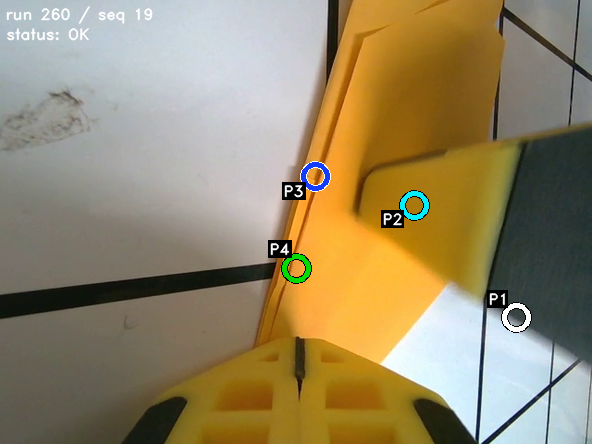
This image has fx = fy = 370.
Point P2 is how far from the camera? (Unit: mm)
Looking through the camera, point P2 is about 90 mm away.
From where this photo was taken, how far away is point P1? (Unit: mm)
Along the camera's viewing axis, point P1 is 78 mm out.
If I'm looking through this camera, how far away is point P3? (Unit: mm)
Along the camera's viewing axis, point P3 is 95 mm out.
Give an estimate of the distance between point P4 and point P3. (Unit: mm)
Between point P4 and point P3, the distance is 24 mm.
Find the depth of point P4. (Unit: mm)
The camera is separated from point P4 by 94 mm.
